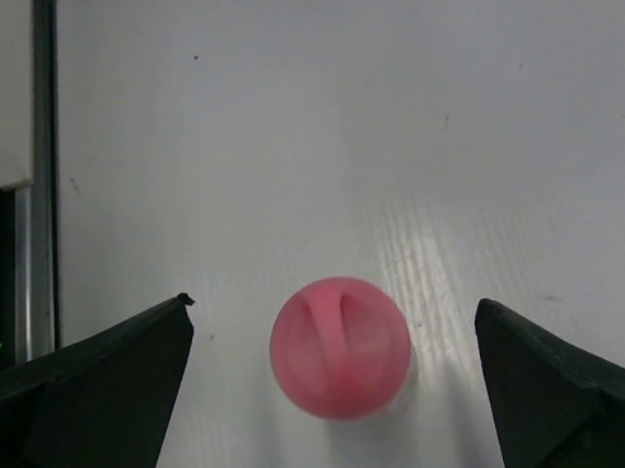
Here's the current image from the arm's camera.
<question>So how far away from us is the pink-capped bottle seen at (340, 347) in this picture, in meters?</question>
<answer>The depth is 0.132 meters.</answer>
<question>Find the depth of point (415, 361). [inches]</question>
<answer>It's 9.8 inches away.</answer>
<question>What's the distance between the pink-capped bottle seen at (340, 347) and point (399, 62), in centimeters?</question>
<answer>Somewhere around 22.6 centimeters.</answer>
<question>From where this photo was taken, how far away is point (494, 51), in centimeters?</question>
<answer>About 29.7 centimeters.</answer>
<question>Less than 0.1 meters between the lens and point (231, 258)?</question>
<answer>No</answer>
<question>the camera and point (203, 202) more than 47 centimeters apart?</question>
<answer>No</answer>
